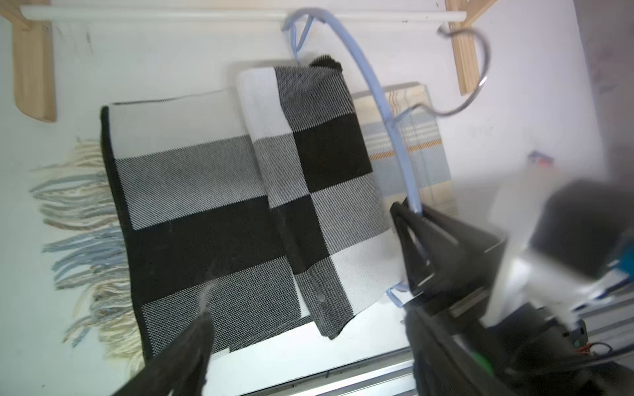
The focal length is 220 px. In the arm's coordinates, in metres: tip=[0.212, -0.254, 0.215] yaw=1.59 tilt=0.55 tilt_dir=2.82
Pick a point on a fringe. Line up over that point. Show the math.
Fringe: at (76, 195)
Going straight down, the gripper lands at: (284, 247)
Offset right in the picture ~ -0.245 m
Offset up in the picture ~ 0.060 m
Picture right, in the arm's axes = (cos(yaw), sin(yaw)) = (cos(1.59), sin(1.59)) = (-0.019, 1.000)
Picture up, in the arm's axes = (-sin(yaw), cos(yaw)) = (-1.000, -0.019)
Move = offset right * picture right + offset up * picture up = -0.245 * (-0.019, 1.000) + 0.060 * (-1.000, -0.019) = (-0.055, -0.246) m
Goal = tip + move = (0.212, -0.254) + (-0.055, -0.246) = (0.157, -0.500) m
Length of the move = sqrt((-0.055)**2 + (-0.246)**2) = 0.252 m
Lined up before moving (within 0.02 m)? 0.252 >= 0.02, so no
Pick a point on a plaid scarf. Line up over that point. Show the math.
Plaid scarf: at (249, 211)
Going straight down, the gripper lands at: (284, 247)
Offset right in the picture ~ -0.041 m
Offset up in the picture ~ 0.041 m
Picture right, in the arm's axes = (cos(yaw), sin(yaw)) = (cos(1.59), sin(1.59)) = (-0.019, 1.000)
Picture up, in the arm's axes = (-sin(yaw), cos(yaw)) = (-1.000, -0.019)
Move = offset right * picture right + offset up * picture up = -0.041 * (-0.019, 1.000) + 0.041 * (-1.000, -0.019) = (-0.040, -0.042) m
Goal = tip + move = (0.212, -0.254) + (-0.040, -0.042) = (0.172, -0.296) m
Length of the move = sqrt((-0.040)**2 + (-0.042)**2) = 0.058 m
Lined up before moving (within 0.02 m)? 0.058 >= 0.02, so no
